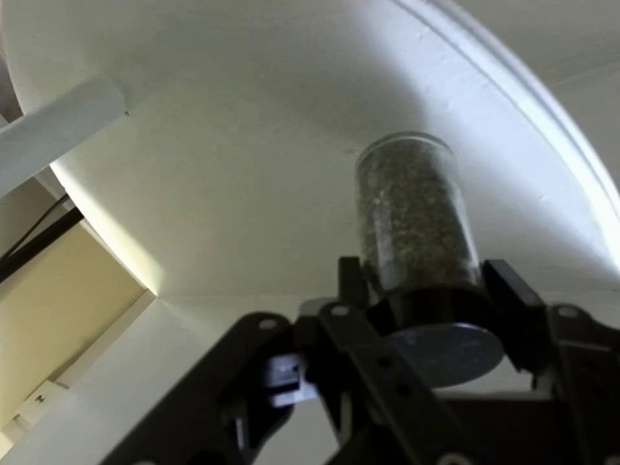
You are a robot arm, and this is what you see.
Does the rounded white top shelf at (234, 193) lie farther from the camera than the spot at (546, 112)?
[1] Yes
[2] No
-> [1] Yes
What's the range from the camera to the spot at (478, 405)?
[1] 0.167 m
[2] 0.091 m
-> [2] 0.091 m
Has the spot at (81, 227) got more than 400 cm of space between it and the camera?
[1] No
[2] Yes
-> [1] No
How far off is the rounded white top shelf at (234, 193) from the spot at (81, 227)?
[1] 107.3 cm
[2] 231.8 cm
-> [2] 231.8 cm
